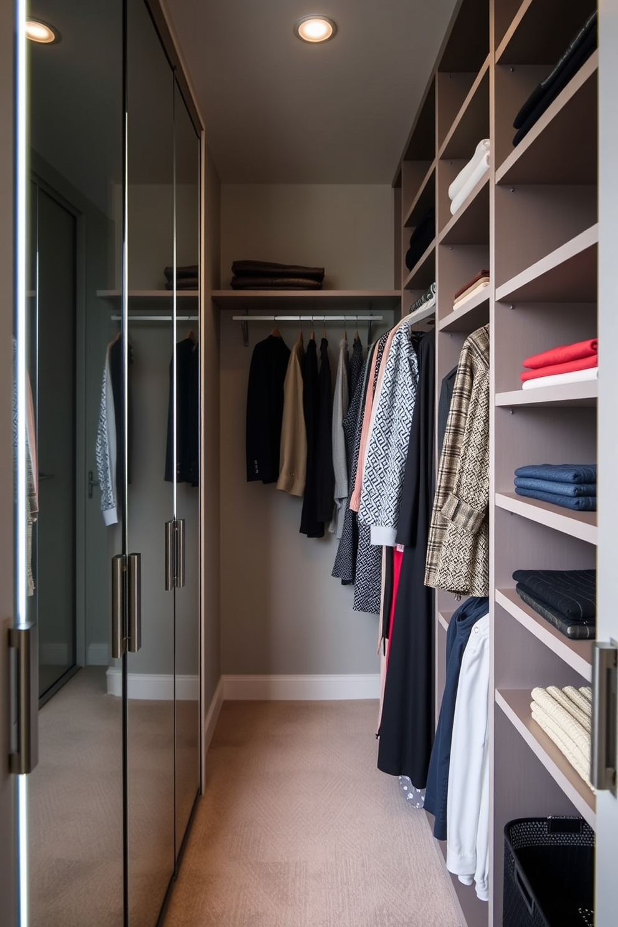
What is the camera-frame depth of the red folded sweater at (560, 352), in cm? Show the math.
Edges: (522, 365), (597, 345)
Real size parallel to the image plane ≈ 13.6 cm
Size in pixels = √((597 - 522)² + (365 - 345)²) = 78 px
Focal length ≈ 600 px
Distance = focal length × real size / size in pixels = 600 × 13.6 / 78 = 104.6 cm
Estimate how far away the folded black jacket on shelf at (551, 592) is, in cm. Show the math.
Edges: (512, 578), (595, 578)
Real size parallel to the image plane ≈ 15.4 cm
Size in pixels = 595 - 512 = 83 px
Distance = focal length × real size / size in pixels = 600 × 15.4 / 83 = 111.3 cm
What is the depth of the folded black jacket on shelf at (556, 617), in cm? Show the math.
Edges: (516, 592), (595, 630)
Real size parallel to the image plane ≈ 14.6 cm
Size in pixels = √((595 - 516)² + (630 - 592)²) = 88 px
Distance = focal length × real size / size in pixels = 600 × 14.6 / 88 = 99.5 cm
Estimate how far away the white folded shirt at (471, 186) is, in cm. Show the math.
Edges: (489, 158), (450, 212)
Real size parallel to the image plane ≈ 17.1 cm
Size in pixels = √((489 - 450)² + (212 - 158)²) = 67 px
Distance = focal length × real size / size in pixels = 600 × 17.1 / 67 = 153.1 cm
